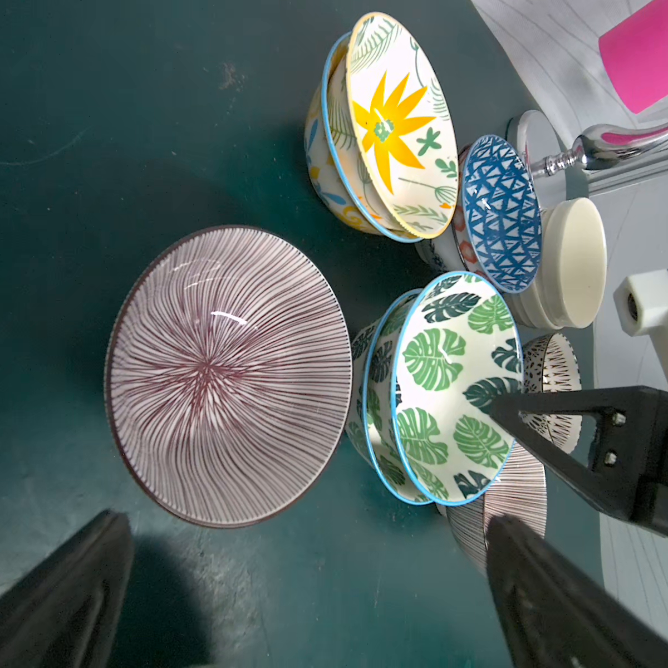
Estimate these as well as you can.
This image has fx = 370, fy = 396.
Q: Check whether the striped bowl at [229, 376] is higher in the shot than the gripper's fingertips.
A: Yes
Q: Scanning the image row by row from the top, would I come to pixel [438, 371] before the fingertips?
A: Yes
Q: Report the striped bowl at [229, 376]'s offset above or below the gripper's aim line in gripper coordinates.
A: 2.1 centimetres down
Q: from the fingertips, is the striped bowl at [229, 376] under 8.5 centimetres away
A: No
